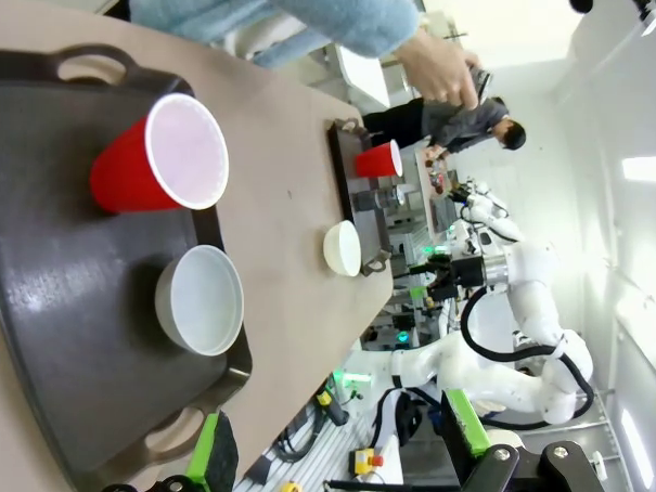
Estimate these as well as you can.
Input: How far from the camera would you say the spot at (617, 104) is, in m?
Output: 2.851
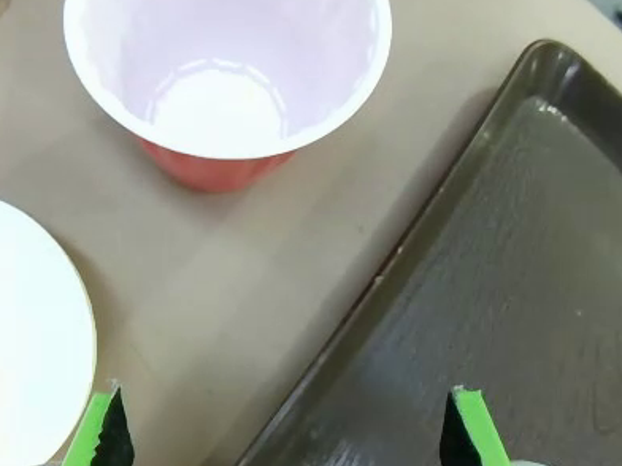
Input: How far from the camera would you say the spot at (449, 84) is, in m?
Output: 0.286
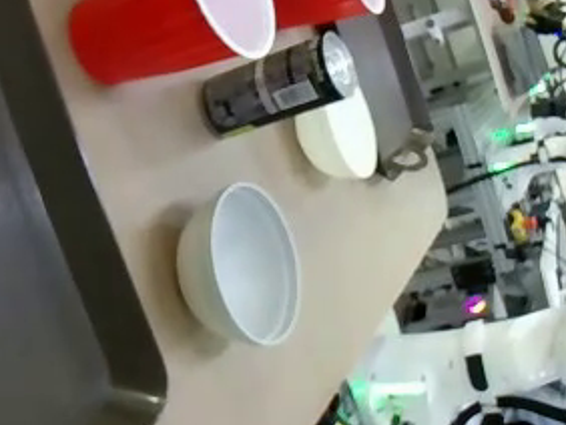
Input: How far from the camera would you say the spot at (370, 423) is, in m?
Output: 0.979
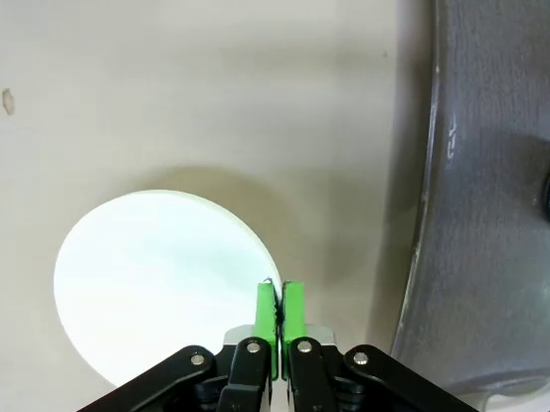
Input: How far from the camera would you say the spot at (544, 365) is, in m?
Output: 0.211
